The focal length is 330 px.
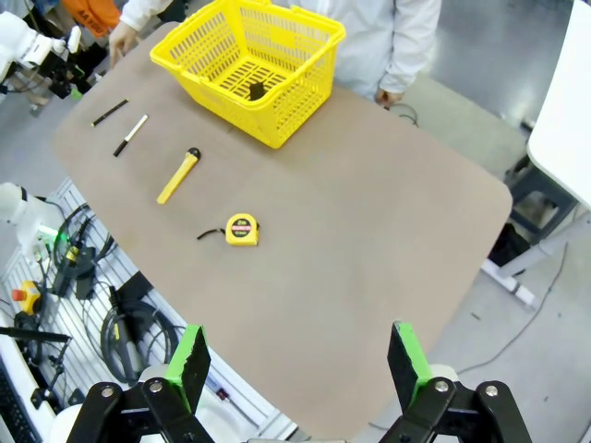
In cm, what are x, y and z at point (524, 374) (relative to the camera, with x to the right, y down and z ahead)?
(106.6, 67.6, 119.2)

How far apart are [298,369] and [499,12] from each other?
10.116ft

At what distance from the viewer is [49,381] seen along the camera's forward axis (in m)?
0.724

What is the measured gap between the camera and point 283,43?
26.69 inches

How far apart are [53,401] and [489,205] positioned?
3.906ft

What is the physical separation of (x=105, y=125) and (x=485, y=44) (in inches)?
96.08

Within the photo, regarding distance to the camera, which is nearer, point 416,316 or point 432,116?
point 416,316

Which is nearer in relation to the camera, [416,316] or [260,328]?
[416,316]

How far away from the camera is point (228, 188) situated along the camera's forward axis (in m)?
0.671

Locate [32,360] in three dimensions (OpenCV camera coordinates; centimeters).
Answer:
(-78.6, 39.4, 72.3)

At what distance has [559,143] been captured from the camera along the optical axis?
612 mm

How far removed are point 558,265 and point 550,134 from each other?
3.577 ft

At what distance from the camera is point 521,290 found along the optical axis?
1296mm

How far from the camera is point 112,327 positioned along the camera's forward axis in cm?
74.0

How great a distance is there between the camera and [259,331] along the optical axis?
563 mm

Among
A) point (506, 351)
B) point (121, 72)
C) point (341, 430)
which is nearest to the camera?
point (341, 430)

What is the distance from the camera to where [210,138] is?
725 mm

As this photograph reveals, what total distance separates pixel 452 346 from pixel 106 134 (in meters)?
1.533

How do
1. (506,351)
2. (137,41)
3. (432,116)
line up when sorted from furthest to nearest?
(137,41)
(432,116)
(506,351)

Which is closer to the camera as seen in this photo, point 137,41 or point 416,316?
point 416,316

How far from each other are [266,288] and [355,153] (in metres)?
0.316

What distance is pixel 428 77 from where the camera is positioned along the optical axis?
1839 millimetres

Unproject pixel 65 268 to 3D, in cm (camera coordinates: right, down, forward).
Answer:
(-66.0, 11.3, 79.9)
